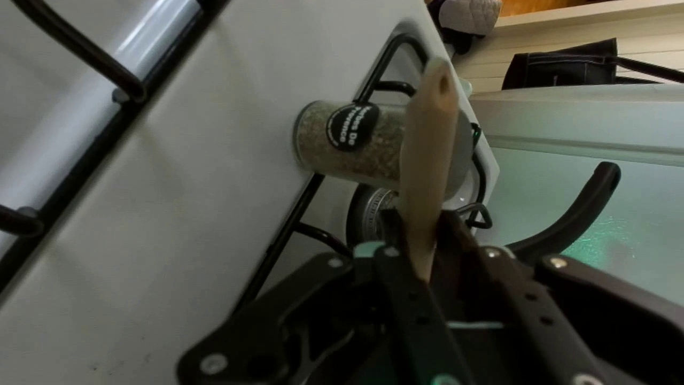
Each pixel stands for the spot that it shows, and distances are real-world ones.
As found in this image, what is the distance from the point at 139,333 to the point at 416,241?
0.13 meters

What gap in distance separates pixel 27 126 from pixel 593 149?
1.835ft

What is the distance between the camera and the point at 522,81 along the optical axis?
138.6 centimetres

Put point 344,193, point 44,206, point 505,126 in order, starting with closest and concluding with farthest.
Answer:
point 44,206
point 344,193
point 505,126

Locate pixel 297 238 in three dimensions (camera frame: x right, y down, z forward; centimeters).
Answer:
(-3.0, 2.8, 24.6)

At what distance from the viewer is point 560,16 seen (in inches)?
60.51

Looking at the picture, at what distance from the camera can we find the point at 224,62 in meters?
0.19

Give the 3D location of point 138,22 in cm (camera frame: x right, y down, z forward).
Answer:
(-9.2, -7.6, 17.4)

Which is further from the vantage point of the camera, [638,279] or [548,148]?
[548,148]

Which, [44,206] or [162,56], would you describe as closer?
[44,206]

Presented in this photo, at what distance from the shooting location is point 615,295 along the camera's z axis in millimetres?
104

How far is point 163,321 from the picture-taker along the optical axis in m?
0.19

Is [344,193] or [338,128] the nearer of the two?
[338,128]

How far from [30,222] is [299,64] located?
0.475 feet

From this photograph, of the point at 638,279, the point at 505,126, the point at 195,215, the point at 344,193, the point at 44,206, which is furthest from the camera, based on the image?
the point at 505,126

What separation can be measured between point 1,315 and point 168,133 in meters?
0.09

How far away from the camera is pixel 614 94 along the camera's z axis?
523 mm

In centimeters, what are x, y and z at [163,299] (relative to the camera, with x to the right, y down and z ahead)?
(-8.6, 5.0, 18.6)

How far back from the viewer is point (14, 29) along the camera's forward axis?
14.8cm

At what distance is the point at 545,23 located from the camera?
1.57 meters

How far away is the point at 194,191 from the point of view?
7.38 inches

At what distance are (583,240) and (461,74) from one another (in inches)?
54.64

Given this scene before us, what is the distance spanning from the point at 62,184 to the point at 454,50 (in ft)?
5.91
